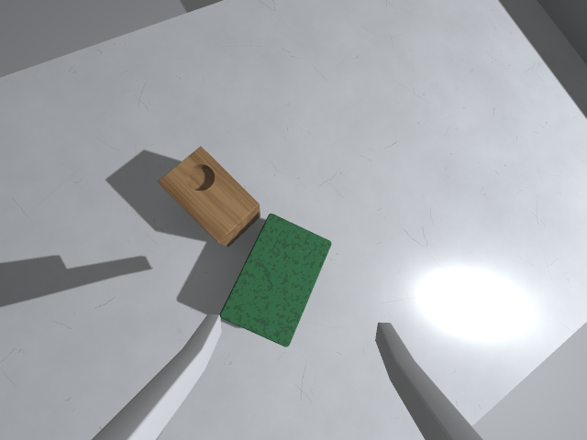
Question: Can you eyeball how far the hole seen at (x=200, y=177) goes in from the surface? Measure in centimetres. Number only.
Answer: 0.7

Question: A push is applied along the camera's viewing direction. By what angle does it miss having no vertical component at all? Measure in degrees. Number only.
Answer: 78

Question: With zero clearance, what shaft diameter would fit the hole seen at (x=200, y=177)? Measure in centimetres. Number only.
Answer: 2.1

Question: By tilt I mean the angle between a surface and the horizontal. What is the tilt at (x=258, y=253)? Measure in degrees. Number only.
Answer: 0

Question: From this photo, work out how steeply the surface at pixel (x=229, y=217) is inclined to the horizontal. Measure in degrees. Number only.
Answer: 0

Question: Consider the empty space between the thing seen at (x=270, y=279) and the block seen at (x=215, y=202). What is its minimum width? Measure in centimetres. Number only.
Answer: 0.9

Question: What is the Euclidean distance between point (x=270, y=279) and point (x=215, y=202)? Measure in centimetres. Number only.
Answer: 7.3

